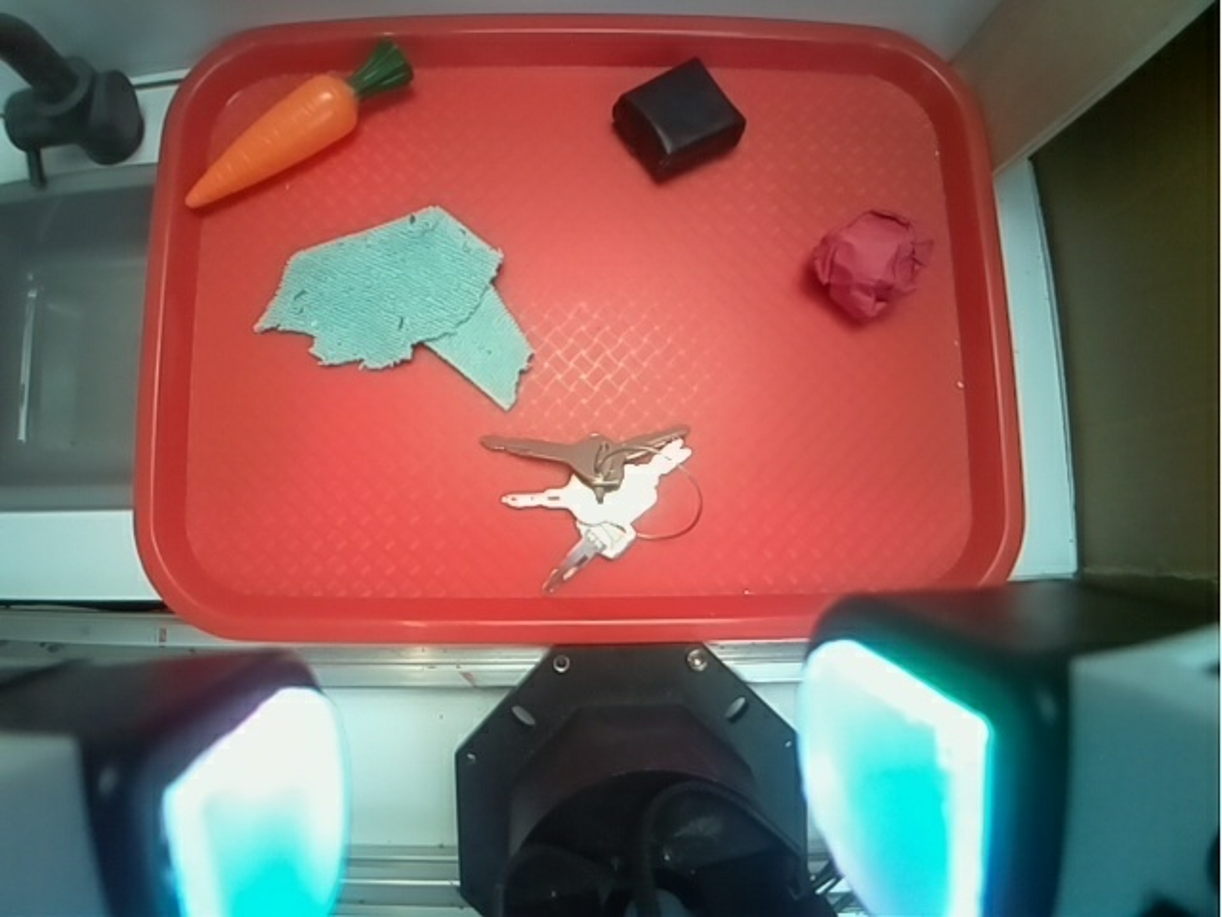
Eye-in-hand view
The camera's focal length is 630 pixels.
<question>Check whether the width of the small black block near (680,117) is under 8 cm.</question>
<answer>Yes</answer>
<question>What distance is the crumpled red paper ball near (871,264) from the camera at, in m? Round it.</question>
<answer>About 0.28 m</answer>
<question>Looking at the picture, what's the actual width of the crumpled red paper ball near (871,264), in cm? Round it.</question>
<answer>About 5 cm</answer>
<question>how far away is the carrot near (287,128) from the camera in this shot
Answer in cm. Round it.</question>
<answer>About 28 cm</answer>
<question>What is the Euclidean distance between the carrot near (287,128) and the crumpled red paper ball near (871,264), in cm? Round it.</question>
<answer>About 28 cm</answer>
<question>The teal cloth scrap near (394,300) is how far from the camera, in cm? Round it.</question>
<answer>About 29 cm</answer>
